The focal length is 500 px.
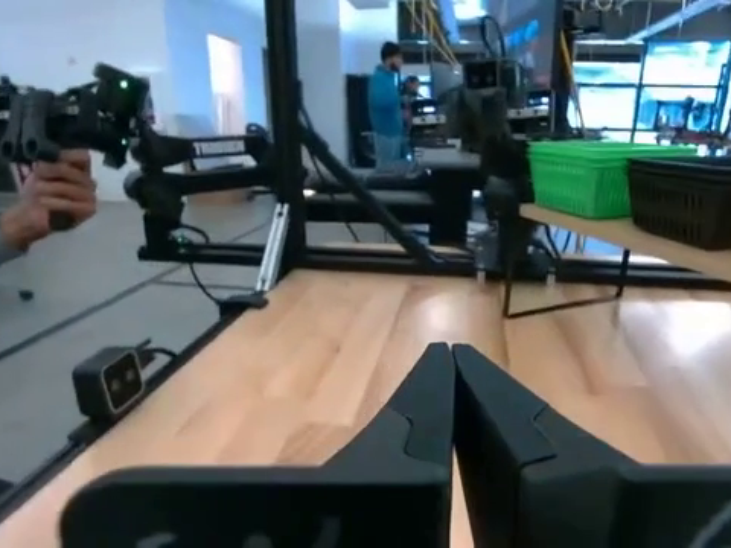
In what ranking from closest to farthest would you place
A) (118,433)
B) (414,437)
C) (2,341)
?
(414,437)
(118,433)
(2,341)

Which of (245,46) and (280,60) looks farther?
(245,46)

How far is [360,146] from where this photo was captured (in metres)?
5.053

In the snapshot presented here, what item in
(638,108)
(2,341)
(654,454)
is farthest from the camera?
(638,108)

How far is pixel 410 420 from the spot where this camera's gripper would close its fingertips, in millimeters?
42

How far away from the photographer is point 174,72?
4748mm

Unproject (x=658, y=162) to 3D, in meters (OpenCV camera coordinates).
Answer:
(0.251, -0.096, 0.400)

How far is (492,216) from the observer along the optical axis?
75.3 cm

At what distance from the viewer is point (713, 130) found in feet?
12.529

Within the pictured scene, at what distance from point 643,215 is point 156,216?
782mm

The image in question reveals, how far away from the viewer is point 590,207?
49.3 cm

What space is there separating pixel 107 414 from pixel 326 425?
178 millimetres

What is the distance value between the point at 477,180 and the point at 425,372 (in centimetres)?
103.4

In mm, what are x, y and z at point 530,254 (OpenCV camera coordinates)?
(265, -30, 770)

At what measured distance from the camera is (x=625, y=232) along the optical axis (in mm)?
449

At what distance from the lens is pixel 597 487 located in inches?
1.59

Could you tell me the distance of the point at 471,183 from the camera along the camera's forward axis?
3.524 ft

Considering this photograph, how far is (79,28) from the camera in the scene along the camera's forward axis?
176.50 inches

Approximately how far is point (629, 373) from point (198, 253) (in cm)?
70.7

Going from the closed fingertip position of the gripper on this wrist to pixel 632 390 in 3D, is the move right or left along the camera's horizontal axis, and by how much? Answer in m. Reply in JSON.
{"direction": "right", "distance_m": 0.238}

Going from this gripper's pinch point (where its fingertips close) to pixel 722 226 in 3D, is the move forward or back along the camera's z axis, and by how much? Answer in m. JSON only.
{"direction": "forward", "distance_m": 0.259}

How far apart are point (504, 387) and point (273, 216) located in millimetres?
755

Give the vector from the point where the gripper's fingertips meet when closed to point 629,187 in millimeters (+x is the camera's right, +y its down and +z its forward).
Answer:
(228, -100, 334)

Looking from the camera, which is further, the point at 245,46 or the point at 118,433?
the point at 245,46

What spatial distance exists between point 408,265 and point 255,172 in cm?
31.9

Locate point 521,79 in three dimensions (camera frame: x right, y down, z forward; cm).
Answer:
(20.5, -25.5, 63.3)

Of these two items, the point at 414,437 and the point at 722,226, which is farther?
the point at 722,226
